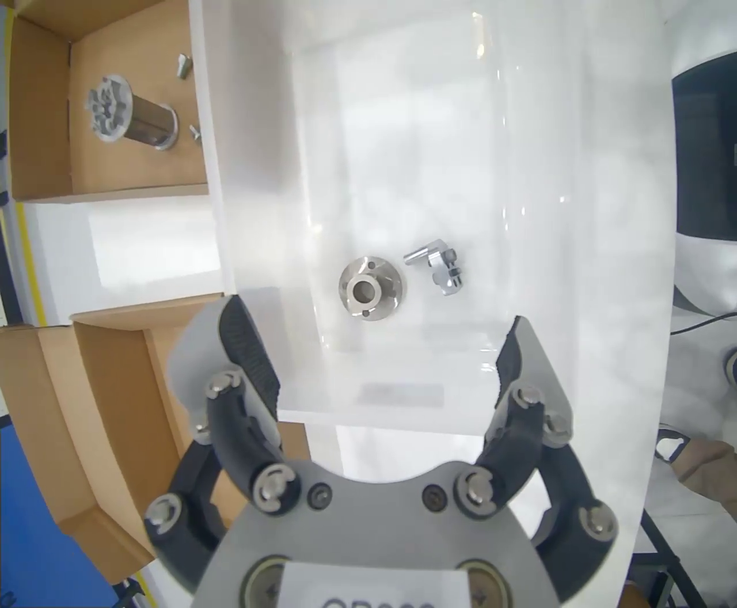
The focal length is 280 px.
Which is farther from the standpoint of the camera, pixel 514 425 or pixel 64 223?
pixel 64 223

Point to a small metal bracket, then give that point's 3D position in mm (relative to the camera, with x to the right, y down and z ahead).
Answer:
[440,266], at (58, -30, 209)

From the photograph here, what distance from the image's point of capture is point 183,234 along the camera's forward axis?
28.5 centimetres

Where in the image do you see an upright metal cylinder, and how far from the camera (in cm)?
[130,117], 22.4 cm

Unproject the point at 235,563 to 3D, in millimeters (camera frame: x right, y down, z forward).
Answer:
(-25, 50, 50)

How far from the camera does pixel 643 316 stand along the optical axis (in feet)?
0.66

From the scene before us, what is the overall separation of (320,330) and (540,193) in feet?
0.70

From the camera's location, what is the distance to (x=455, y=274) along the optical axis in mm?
215

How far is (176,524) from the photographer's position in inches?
2.48

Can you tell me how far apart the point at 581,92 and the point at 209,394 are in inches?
11.25

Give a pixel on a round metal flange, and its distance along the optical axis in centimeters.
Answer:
(372, 288), 23.1 centimeters

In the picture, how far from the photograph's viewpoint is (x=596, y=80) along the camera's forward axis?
6.93 inches

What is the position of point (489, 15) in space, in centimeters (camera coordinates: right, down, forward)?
(9.2, -21.4, 18.5)

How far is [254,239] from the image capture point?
199mm

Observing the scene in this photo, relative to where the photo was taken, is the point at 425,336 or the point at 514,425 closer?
the point at 514,425

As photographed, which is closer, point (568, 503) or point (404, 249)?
point (568, 503)

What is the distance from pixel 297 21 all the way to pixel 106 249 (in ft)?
1.07

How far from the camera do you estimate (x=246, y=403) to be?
0.08 meters

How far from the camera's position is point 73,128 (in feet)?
0.96

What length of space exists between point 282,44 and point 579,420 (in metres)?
0.41
